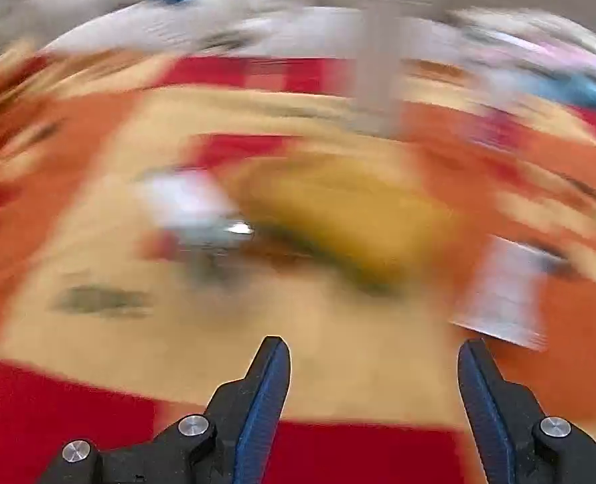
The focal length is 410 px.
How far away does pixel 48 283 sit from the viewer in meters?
0.225

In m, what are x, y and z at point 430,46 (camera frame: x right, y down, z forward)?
(0.341, -0.540, 0.997)

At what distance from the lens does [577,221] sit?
269mm

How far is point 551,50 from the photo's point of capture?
822mm

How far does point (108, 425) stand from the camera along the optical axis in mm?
163

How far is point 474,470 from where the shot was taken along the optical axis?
145 millimetres

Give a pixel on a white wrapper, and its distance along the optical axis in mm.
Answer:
(502, 294), 201 mm

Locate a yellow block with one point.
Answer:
(357, 220)

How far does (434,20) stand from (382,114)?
125.4 cm

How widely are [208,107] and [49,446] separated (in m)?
0.331

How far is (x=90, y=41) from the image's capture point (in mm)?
1104

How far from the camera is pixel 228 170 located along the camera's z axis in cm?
30.9

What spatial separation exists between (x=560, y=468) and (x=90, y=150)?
0.381 meters

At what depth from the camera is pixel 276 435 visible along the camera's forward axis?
164 mm

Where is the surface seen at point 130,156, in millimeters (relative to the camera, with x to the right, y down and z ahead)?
(-143, -71, 325)

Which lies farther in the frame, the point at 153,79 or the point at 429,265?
the point at 153,79

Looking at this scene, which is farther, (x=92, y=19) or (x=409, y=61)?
(x=92, y=19)

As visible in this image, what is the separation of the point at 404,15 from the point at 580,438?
1.021 ft
